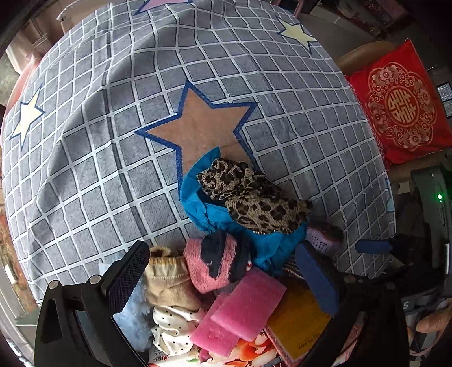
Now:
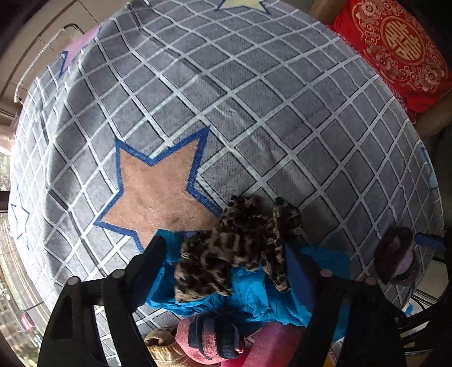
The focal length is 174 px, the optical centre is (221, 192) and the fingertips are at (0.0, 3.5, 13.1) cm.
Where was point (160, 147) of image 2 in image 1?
[222, 100]
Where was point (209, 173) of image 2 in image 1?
[250, 128]
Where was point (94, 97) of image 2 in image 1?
[175, 45]
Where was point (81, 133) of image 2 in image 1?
[153, 63]
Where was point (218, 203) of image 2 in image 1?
[251, 148]
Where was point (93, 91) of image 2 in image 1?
[176, 40]
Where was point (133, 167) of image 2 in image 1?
[197, 103]
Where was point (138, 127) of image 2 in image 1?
[209, 81]
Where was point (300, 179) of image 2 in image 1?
[301, 154]
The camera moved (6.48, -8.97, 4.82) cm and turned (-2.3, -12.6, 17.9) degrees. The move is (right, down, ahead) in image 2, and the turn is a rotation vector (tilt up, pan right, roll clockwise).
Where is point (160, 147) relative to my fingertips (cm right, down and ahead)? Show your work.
Same point in image 1: (222, 100)
Lens distortion: large, but it mostly cancels out here
With the camera's turn undone = (222, 100) rotated by (2.3, 12.6, -17.9) degrees = (230, 89)
Disparity in x = 230 - 160 = 70 px
Pixels from centre = 230 - 221 = 9 px
Depth = (focal length * move right - pixels from centre * move ahead) / disparity = (174 * 6.48 - 9 * 4.82) / 70 = (1127.52 - 43.38) / 70 = 1084.14 / 70 = 15.5 cm
Right of the camera ≈ -5.9 cm
Down from the camera ≈ -4.3 cm
Offset = (right, down, depth) - fingertips = (-5.9, -4.3, 15.5) - (0.0, 3.5, 13.1) = (-5.9, -7.8, 2.4) cm
If I closed now, would that point be between the fingertips? no
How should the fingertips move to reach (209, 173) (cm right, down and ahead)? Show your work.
Same point in image 1: (250, 128)
Lens distortion: too large to triangulate
Estimated depth ≈ 15.2 cm
Right of the camera = (x - centre x) * depth / focal length = (209 - 221) * 15.2 / 174 = -1.0 cm
Down from the camera = (y - centre y) * depth / focal length = (173 - 192) * 15.2 / 174 = -1.7 cm
Offset = (right, down, depth) - fingertips = (-1.0, -1.7, 15.2) - (0.0, 3.5, 13.1) = (-1.0, -5.2, 2.1) cm
If I closed now, would that point be between the fingertips? no
